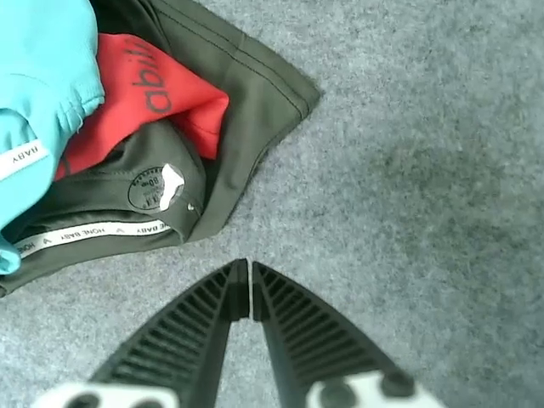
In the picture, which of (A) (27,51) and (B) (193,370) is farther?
(A) (27,51)

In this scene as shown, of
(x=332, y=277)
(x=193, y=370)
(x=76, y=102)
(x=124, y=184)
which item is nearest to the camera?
(x=193, y=370)

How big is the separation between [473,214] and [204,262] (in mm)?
167

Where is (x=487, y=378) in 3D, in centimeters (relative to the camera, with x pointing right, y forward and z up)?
(12.8, 22.6, -10.2)

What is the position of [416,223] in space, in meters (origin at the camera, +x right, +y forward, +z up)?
(0.088, 0.233, -0.011)

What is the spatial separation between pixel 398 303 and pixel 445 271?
0.034m

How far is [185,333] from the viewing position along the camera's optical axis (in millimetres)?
95

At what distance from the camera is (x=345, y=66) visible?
0.242 m

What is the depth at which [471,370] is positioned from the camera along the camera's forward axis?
0.227 metres

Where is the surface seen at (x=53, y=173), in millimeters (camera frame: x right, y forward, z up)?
(-97, 172, 14)

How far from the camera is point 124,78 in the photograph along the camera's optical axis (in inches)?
7.47

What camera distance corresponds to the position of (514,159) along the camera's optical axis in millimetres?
229

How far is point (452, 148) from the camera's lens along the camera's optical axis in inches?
9.16

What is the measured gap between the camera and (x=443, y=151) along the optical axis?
23.3 cm

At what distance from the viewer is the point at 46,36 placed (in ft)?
0.598

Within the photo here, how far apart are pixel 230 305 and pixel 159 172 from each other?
0.113 metres

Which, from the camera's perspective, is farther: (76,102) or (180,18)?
(180,18)

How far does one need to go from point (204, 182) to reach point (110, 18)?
12.8cm

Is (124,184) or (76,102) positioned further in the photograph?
(124,184)

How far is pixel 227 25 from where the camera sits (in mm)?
247

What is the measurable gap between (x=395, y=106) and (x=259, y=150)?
0.089 meters

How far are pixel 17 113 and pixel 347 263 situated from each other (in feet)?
0.627

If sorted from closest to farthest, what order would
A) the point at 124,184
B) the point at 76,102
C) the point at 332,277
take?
the point at 76,102 < the point at 124,184 < the point at 332,277
